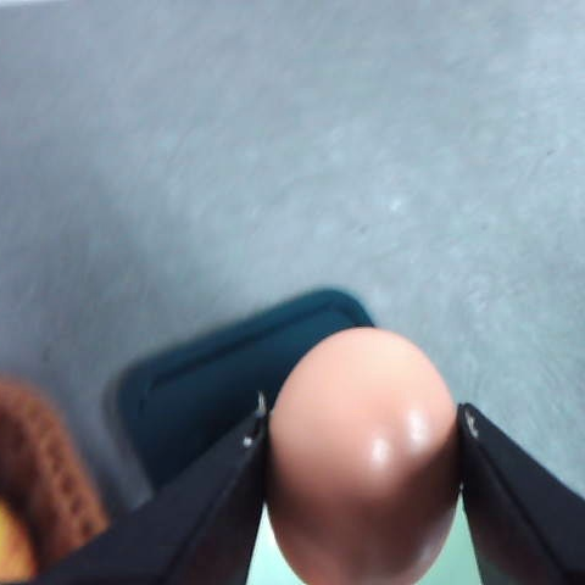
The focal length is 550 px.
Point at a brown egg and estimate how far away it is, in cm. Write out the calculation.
Location: (361, 496)
Edges: (271, 456), (457, 456)
Apparent size = 457 - 271 = 186 px
Physical size ≈ 3.8 cm
Distance = focal length * physical size / apparent size = 550 * 3.8 / 186 = 11.2 cm
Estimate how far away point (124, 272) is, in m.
0.357
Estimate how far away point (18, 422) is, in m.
0.240
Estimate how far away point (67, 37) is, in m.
0.441
